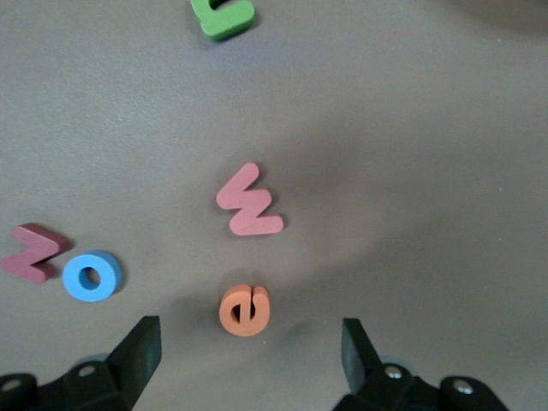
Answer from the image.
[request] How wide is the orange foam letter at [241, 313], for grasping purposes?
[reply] Roughly 2.4 cm
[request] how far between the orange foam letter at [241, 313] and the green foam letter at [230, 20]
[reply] Roughly 13.6 cm
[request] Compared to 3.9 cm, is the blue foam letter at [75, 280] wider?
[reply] No
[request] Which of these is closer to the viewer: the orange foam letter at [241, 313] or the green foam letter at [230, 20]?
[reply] The green foam letter
